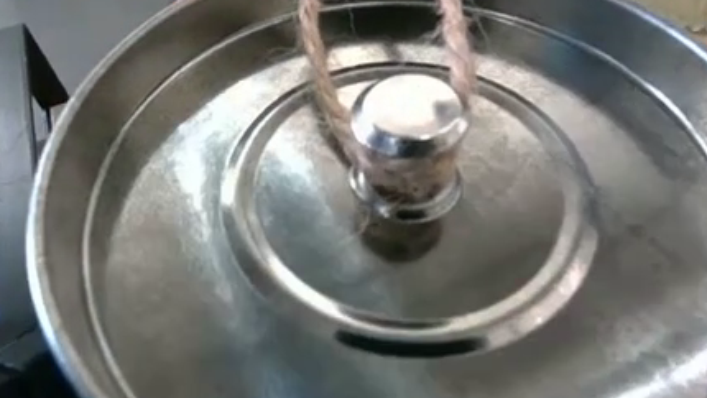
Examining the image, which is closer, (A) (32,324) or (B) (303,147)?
(A) (32,324)

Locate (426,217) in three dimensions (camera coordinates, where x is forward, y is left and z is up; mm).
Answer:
(89, -12, -3)

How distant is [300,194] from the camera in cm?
9.4

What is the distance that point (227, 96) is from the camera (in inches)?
4.32

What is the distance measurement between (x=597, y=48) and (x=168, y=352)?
0.329 ft

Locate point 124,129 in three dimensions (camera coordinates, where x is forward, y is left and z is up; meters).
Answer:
(0.096, 0.042, 0.013)

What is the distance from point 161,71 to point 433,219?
60 millimetres

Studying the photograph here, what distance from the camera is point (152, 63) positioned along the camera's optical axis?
0.101 m

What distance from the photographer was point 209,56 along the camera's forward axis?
4.29 inches

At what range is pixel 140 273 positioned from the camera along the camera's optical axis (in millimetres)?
87

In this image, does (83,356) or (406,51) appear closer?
(83,356)

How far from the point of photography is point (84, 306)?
0.076m

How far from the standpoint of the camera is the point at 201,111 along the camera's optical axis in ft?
0.350

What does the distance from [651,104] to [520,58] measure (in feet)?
0.091

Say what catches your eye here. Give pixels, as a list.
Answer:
- silvery jar (413,249)
- knob (405,130)

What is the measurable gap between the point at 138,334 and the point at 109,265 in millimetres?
13

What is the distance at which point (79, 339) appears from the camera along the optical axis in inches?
2.72
